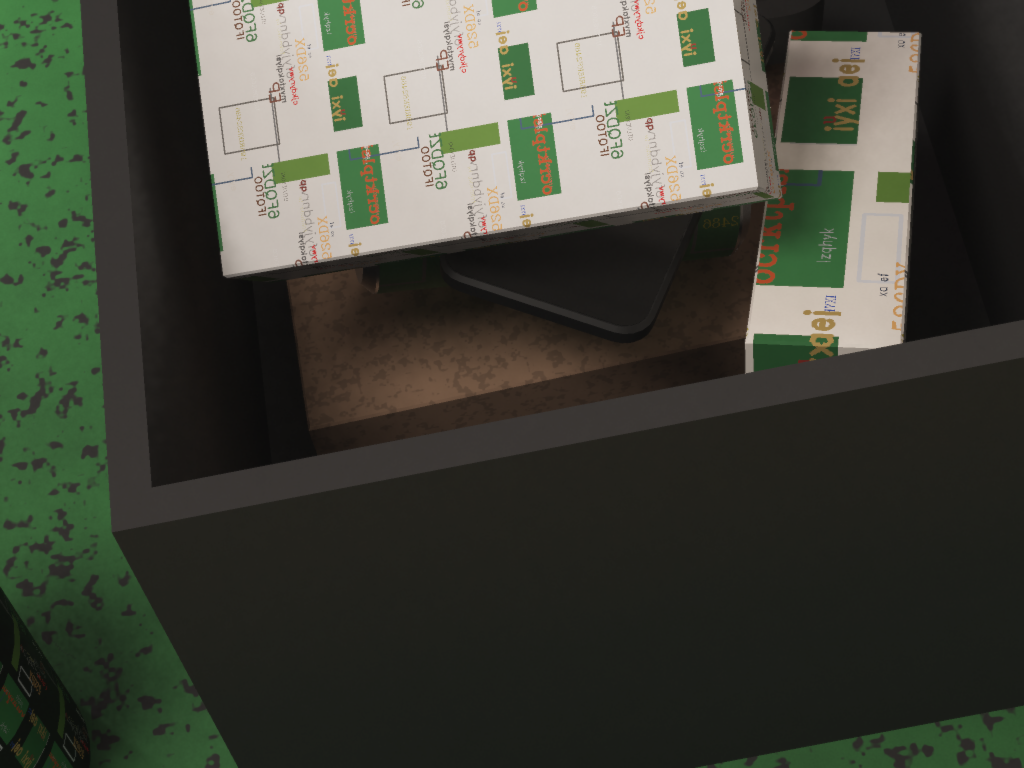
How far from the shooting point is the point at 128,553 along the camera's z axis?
62.5 centimetres

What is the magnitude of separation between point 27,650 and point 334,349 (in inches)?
6.00

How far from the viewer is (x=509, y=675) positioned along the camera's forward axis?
0.717 meters

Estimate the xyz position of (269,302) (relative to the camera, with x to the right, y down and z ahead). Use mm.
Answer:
(-96, -32, 922)

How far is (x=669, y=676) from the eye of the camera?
0.734 meters

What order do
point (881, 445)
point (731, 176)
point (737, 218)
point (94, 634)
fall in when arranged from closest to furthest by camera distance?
1. point (881, 445)
2. point (731, 176)
3. point (737, 218)
4. point (94, 634)

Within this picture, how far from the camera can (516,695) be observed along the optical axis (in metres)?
0.729

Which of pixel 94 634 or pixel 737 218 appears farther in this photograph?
pixel 94 634

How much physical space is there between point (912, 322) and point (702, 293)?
106 mm

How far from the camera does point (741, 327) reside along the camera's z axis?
31.78 inches

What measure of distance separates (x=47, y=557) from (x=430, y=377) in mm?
173

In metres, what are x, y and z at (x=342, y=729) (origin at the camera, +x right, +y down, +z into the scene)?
(-0.053, 0.109, 0.731)

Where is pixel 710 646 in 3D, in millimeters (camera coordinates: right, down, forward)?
(62, 82, 721)

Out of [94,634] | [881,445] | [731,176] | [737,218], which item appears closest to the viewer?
[881,445]

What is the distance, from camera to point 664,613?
2.293 feet

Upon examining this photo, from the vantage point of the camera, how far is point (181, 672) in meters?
0.839

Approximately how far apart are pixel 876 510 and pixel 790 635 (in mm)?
73

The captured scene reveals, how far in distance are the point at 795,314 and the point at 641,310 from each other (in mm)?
56

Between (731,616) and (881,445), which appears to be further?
(731,616)

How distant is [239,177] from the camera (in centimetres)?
72.8

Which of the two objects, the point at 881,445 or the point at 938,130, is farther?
the point at 938,130

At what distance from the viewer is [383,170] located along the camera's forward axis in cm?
71.3

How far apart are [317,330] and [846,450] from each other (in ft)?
0.833
